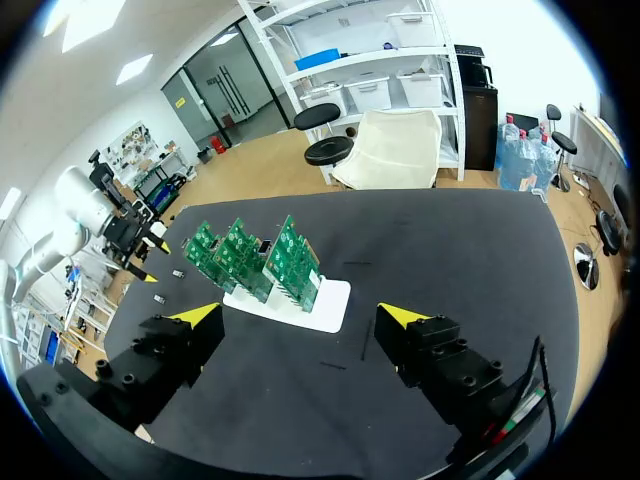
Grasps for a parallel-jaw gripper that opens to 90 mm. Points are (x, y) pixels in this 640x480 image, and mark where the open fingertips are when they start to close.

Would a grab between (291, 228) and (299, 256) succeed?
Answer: No

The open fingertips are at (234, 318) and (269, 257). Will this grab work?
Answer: No

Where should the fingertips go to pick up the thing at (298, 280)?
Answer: [[267, 287], [303, 226]]

